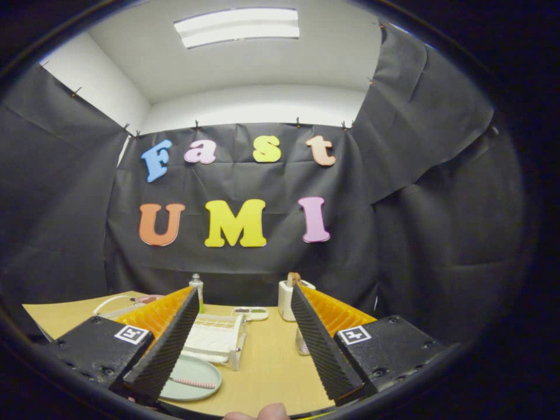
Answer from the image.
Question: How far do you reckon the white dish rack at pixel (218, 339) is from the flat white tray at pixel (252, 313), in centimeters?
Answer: 29.4

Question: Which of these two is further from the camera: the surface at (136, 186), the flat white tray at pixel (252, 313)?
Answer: surface at (136, 186)

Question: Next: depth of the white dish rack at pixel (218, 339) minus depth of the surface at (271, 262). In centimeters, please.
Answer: -59.4

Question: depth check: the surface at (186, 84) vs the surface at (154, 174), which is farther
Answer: surface at (186, 84)

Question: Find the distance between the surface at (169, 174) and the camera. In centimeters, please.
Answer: 103.7

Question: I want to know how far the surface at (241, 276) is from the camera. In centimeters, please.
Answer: 92.0

